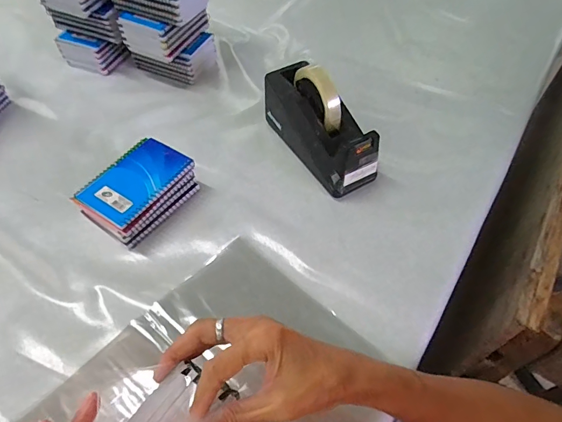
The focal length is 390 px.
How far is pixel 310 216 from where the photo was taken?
54.2 cm

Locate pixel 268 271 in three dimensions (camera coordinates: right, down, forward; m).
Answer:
(-0.015, 0.075, 0.481)

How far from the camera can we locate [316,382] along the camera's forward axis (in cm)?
26.3

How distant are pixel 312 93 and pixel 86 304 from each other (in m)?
0.392

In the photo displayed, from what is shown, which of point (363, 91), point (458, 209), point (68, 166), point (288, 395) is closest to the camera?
point (288, 395)

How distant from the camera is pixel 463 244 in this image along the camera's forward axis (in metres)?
0.513

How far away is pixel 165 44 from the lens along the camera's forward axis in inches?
24.92

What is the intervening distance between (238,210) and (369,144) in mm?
197

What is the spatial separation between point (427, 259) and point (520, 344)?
171 mm

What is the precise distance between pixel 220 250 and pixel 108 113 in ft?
1.147

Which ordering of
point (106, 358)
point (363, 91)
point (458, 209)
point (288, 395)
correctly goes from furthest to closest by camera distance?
point (363, 91) > point (458, 209) > point (106, 358) > point (288, 395)

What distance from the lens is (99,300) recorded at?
451 mm

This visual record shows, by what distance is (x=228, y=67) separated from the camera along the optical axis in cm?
76.8

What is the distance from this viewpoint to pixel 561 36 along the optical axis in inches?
32.61

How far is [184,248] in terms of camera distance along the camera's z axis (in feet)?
1.655

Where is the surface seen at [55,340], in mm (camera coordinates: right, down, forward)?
(-248, 142, 426)

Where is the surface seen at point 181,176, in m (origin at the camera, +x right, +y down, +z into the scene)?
(-0.132, -0.046, 0.513)

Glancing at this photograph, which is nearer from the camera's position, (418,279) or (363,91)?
(418,279)

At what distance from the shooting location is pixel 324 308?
0.453 meters

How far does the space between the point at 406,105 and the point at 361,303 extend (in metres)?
0.376

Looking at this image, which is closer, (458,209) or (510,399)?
(510,399)

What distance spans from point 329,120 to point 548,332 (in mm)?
386
